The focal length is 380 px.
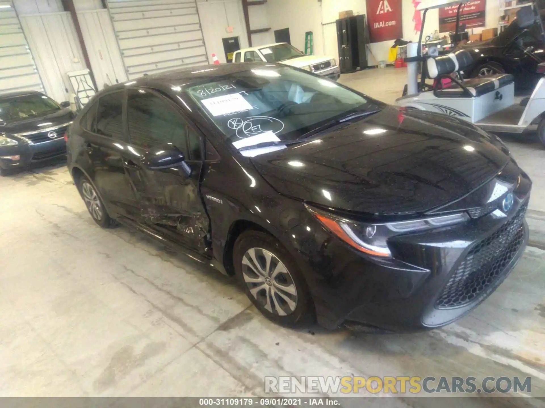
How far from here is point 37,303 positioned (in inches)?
113

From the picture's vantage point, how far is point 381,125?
2258 millimetres

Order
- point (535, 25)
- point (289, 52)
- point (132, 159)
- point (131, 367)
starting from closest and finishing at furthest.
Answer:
point (131, 367)
point (132, 159)
point (535, 25)
point (289, 52)

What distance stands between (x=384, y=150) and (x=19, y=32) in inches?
485

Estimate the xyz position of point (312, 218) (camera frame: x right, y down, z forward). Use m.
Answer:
(0.17, 0.06, 1.67)

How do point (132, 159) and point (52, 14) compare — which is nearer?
point (132, 159)

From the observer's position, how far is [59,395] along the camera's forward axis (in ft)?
6.57

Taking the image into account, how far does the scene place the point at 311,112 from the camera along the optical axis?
2.45 m

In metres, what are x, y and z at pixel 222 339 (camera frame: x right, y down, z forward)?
(-0.29, 0.78, 2.19)

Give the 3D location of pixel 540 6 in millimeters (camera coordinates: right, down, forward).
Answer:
(4211, -3110, 5969)

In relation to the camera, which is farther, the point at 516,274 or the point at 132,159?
the point at 132,159

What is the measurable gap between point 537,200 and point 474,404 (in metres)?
2.19

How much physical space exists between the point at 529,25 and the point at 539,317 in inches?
148

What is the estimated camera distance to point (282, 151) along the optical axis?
206 cm

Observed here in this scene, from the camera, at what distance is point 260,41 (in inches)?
671

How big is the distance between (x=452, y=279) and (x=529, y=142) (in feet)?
12.4

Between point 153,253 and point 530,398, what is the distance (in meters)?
2.76

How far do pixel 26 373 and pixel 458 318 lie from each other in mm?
2339

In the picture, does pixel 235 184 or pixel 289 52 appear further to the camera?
pixel 289 52

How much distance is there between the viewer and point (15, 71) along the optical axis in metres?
10.6

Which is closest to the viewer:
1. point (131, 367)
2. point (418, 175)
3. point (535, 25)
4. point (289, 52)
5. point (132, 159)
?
point (418, 175)

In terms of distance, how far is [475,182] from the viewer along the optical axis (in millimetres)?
1699
